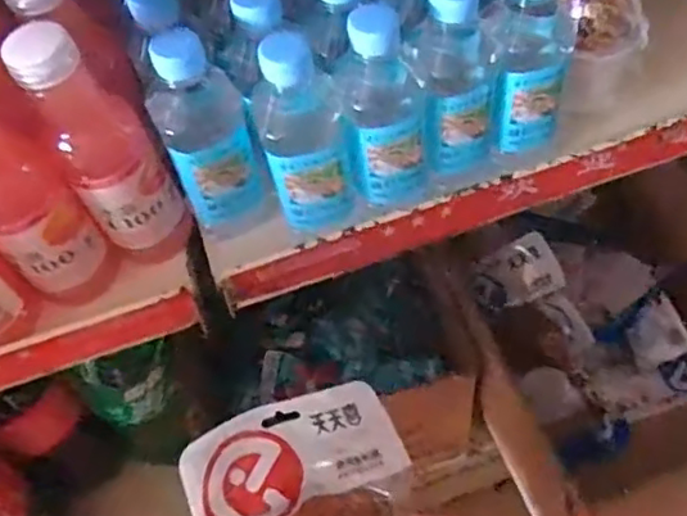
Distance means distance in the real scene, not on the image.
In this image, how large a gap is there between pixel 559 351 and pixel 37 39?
56.4cm

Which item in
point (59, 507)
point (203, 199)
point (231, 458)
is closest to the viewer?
point (231, 458)

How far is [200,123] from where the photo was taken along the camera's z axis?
0.50 m

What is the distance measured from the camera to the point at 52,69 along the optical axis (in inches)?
17.33

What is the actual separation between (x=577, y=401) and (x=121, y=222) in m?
0.47

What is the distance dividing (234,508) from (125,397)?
331 mm

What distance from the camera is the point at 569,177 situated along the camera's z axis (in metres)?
0.59

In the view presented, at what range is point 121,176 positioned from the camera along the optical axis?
0.51 meters

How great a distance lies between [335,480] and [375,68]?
0.846 feet

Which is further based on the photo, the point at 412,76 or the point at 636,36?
the point at 636,36

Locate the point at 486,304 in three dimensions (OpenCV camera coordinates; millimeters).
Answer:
(154, 51, 795)

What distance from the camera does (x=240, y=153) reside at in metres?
0.53

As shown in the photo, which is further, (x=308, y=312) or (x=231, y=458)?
(x=308, y=312)

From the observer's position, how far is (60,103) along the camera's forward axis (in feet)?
1.56

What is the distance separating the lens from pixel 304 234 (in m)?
0.55

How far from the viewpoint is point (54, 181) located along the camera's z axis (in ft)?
1.63

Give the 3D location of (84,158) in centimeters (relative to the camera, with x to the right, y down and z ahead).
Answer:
(-17.2, -6.6, 49.6)

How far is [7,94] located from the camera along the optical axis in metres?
0.47

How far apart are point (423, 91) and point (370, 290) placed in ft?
1.18

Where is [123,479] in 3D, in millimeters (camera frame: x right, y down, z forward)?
(-234, 237, 807)

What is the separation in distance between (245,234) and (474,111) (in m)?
0.20

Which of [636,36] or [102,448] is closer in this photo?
[636,36]

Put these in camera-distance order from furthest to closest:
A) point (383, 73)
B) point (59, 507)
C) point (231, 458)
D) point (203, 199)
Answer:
point (59, 507) > point (203, 199) > point (383, 73) > point (231, 458)
